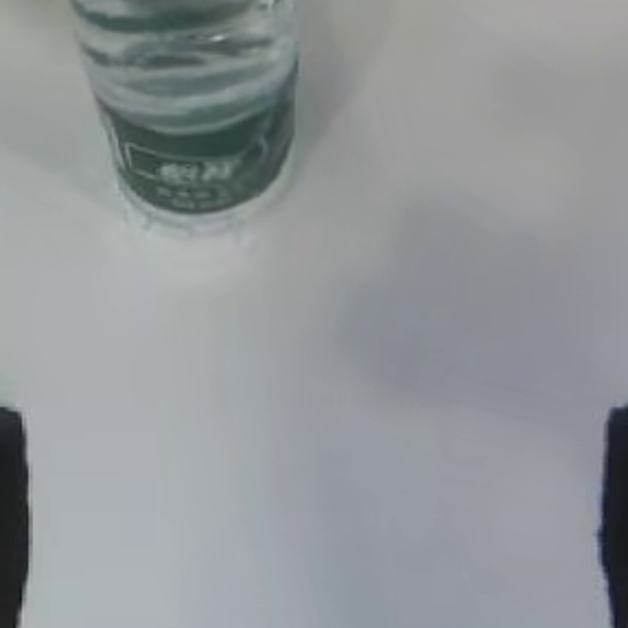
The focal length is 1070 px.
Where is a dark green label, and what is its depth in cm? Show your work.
Pixel: (215, 171)
Edges: (120, 166), (292, 136)
Apparent span = √((292 - 120)² + (166 - 136)²) = 175 px
True span ≈ 5.4 cm
Distance from the camera = focal length · true span / apparent span = 1070 · 5.4 / 175 = 33.0 cm
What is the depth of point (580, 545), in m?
0.326
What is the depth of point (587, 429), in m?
0.341
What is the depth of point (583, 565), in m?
0.323
